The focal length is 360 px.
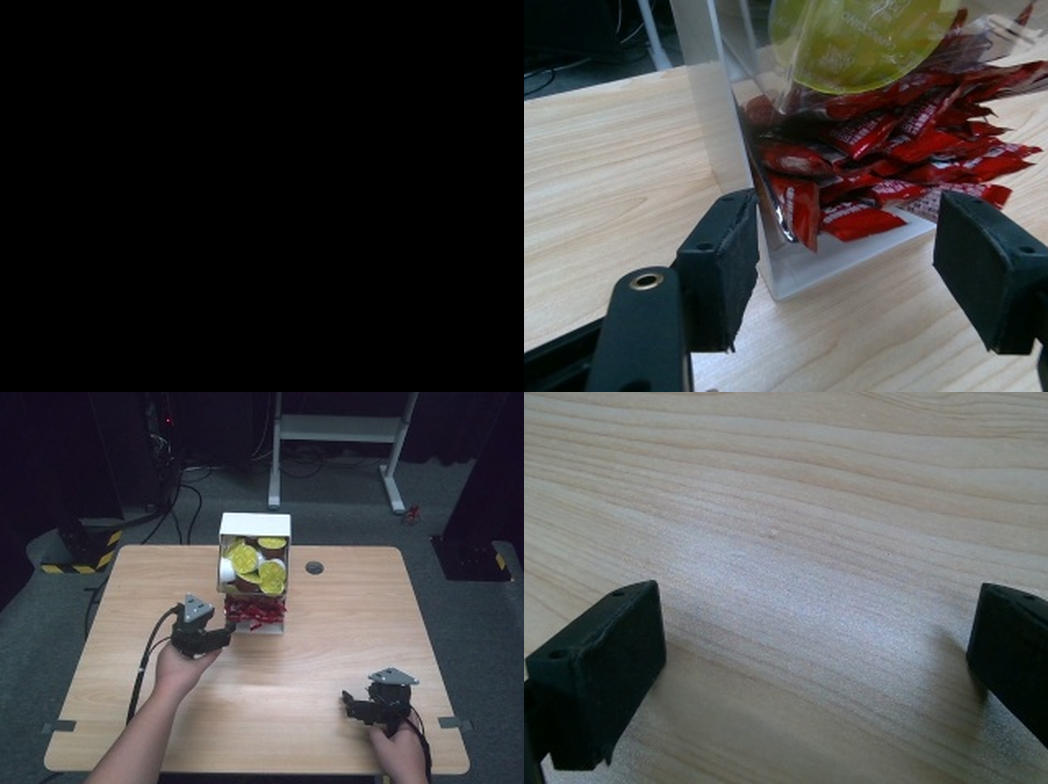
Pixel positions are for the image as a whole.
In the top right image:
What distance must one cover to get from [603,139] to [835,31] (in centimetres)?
27.2

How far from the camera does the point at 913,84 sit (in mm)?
126

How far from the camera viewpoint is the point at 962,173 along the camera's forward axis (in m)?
0.147

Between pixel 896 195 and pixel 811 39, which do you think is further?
pixel 896 195

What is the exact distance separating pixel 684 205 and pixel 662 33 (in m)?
1.769

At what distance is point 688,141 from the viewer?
309mm

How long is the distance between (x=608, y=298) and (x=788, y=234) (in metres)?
0.132

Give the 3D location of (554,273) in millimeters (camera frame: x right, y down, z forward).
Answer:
(-142, 48, 228)

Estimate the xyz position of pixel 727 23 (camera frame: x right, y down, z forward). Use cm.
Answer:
(-2.0, -6.1, 12.6)

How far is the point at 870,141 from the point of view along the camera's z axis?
0.430ft

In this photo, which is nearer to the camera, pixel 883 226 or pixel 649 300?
pixel 649 300

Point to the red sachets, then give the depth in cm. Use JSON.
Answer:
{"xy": [891, 164], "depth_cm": 15.0}

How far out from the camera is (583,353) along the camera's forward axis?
66mm

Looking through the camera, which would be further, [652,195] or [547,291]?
[652,195]

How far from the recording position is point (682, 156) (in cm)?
29.7

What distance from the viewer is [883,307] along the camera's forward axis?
20.7cm

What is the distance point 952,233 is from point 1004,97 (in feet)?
0.368

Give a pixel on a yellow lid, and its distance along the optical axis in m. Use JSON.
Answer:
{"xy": [859, 39], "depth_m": 0.101}

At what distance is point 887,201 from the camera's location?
0.137 m
